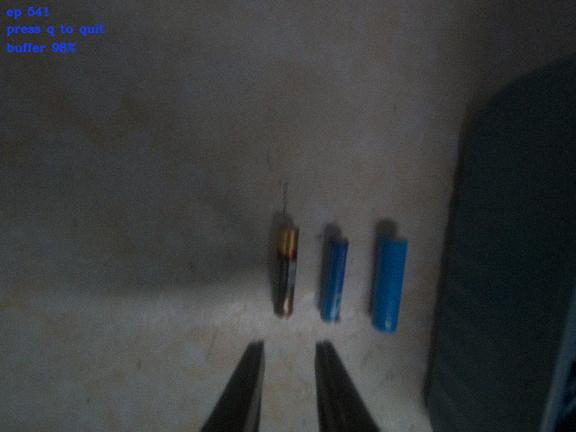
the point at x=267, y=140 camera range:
11.5 cm
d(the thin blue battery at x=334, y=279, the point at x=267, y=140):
7.2 cm
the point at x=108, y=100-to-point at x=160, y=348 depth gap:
2.0 cm
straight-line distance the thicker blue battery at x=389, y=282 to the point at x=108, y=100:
15.1 cm
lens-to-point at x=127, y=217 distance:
11.1 cm
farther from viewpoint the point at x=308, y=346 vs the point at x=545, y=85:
The point at x=308, y=346
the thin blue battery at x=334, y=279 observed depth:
12.2 cm
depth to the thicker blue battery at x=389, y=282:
12.5 cm
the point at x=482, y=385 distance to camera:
10.9 cm
